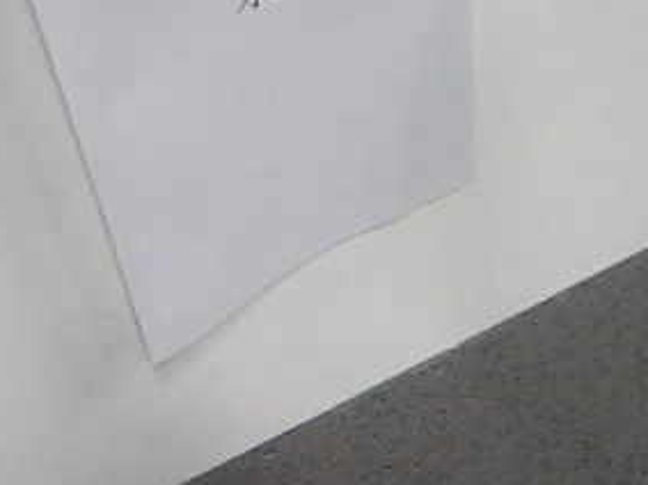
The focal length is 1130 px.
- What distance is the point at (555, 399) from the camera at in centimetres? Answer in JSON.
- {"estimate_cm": 64.0}
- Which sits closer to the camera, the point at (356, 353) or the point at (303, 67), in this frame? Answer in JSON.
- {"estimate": "point at (303, 67)"}
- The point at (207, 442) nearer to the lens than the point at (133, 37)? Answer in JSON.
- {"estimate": false}
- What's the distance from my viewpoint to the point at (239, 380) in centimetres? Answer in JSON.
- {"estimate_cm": 62.3}
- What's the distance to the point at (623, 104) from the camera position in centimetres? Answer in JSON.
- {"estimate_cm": 64.2}
